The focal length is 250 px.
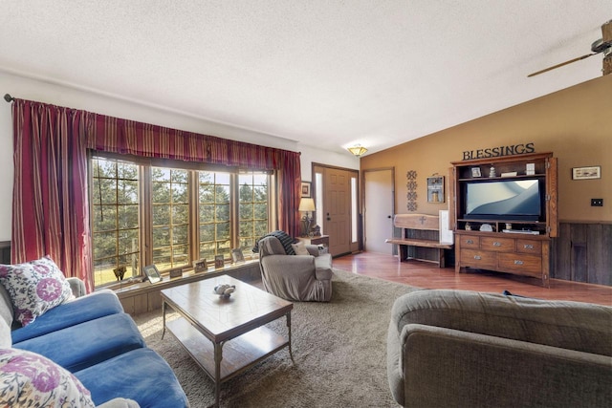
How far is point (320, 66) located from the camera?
2.45 meters

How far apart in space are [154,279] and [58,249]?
36.7 inches

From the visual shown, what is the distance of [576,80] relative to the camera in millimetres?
3625

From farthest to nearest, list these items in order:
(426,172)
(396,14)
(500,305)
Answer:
(426,172)
(396,14)
(500,305)

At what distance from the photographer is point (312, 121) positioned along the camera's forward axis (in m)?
3.86

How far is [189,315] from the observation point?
1825 millimetres

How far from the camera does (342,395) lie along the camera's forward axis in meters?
1.62

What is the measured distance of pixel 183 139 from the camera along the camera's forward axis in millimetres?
3221

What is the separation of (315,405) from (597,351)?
1.37m

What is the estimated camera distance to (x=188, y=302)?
2045mm

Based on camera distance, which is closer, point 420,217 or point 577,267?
point 577,267

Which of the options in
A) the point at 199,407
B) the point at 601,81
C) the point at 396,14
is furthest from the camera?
the point at 601,81

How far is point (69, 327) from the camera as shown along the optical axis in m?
1.67

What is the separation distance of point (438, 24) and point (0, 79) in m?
3.78

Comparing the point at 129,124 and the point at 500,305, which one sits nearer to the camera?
the point at 500,305

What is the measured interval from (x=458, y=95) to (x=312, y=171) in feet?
8.96

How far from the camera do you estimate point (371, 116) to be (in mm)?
3863

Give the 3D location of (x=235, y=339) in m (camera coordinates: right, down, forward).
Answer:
(-0.56, 1.09, 2.01)

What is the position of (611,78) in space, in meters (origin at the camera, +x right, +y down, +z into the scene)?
(4.29, -1.76, 3.53)

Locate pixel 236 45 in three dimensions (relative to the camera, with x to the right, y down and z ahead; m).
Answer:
(-0.57, -1.30, 2.05)

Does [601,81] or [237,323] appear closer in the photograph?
[237,323]

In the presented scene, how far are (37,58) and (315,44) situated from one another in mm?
2273

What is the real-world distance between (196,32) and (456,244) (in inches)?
187
